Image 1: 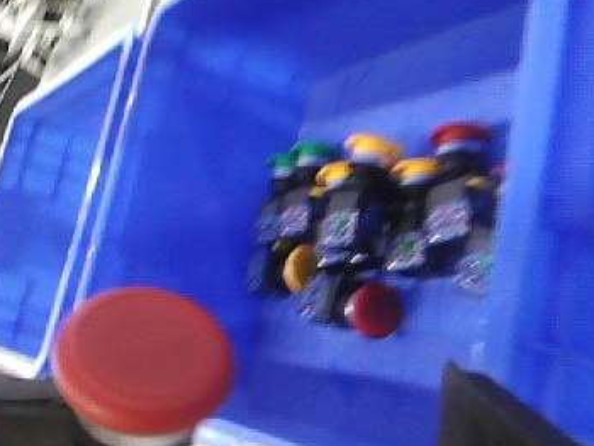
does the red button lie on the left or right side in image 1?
left

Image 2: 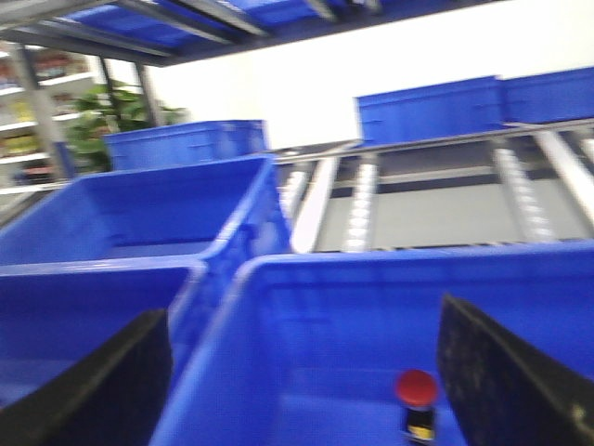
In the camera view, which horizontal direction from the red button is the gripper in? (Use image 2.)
left

